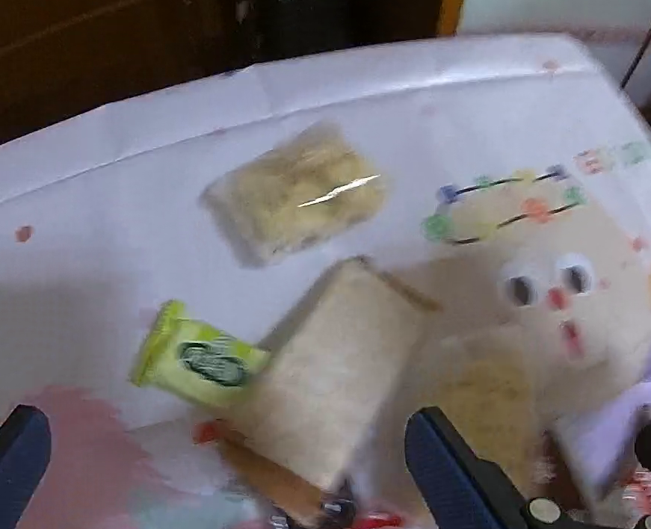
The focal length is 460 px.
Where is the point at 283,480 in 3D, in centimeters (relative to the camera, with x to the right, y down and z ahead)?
(-1.5, 9.2, 18.0)

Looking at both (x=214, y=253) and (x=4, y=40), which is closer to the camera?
(x=214, y=253)

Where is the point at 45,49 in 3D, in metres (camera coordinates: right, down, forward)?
(-0.797, -0.671, 1.084)

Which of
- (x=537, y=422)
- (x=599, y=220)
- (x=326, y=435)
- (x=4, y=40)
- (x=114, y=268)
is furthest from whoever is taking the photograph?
(x=4, y=40)

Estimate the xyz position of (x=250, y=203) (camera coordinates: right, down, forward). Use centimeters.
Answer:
(-3.9, -3.2, 23.7)

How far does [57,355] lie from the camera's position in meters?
0.223

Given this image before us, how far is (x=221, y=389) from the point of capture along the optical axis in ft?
0.685

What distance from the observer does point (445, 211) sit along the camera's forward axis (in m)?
0.276

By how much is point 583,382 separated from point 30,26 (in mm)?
1447

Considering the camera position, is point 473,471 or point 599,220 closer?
point 473,471

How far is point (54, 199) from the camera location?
10.47 inches

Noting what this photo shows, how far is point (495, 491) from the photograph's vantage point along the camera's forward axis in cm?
7.9

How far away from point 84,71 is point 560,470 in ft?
4.987

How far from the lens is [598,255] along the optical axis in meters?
0.271

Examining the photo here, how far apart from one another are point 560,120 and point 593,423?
0.223m

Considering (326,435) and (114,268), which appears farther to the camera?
(114,268)

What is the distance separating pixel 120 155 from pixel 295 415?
0.682ft

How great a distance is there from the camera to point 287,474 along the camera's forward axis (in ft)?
0.594

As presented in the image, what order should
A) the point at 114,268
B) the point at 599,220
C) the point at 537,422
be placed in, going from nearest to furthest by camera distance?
the point at 537,422, the point at 114,268, the point at 599,220

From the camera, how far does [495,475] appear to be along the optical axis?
0.084 m

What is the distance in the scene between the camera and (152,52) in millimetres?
1264

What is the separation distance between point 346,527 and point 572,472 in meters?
0.128

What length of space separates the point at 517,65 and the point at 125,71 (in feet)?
4.068
